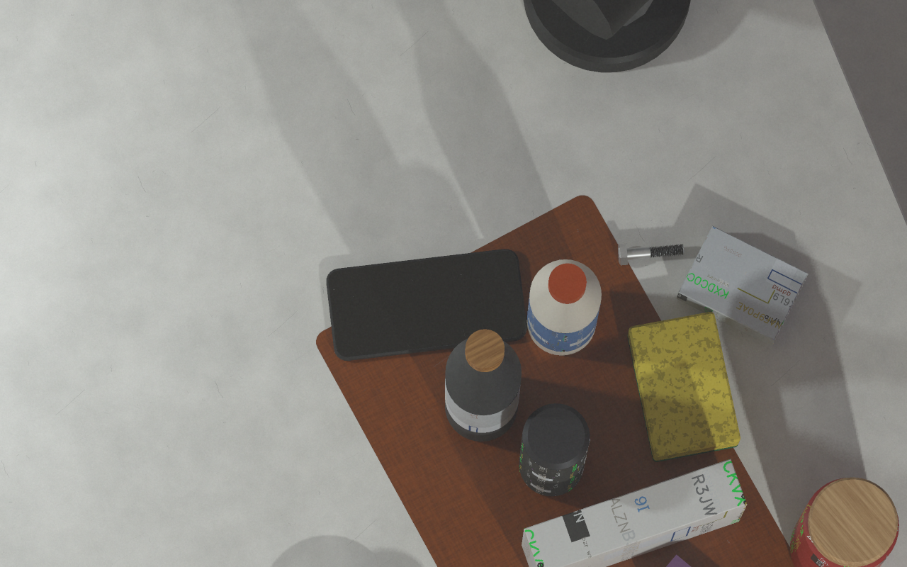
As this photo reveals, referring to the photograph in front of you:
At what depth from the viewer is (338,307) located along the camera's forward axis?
3209 millimetres

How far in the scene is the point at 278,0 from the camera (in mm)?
3276

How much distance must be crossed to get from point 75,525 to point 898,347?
0.691 meters

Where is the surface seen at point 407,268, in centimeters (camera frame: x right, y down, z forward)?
(-3.8, -1.2, 321.7)

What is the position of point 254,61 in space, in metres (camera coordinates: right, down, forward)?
(-0.166, -0.186, 3.264)

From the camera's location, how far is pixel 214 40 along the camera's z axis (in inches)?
128.65

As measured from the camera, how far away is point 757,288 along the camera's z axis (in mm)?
3197

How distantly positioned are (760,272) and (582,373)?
0.168 m

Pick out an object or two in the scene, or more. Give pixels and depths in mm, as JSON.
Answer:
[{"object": "jar", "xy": [845, 526], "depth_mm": 3035}, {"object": "sponge", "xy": [683, 386], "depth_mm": 3177}]

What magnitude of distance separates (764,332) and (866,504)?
0.694 feet

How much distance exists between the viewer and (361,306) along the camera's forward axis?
3.210 m

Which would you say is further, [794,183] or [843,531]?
[794,183]

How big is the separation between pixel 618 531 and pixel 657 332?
188 mm

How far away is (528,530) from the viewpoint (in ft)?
10.136

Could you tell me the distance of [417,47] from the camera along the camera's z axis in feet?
10.719

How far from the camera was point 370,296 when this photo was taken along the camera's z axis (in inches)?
126.44
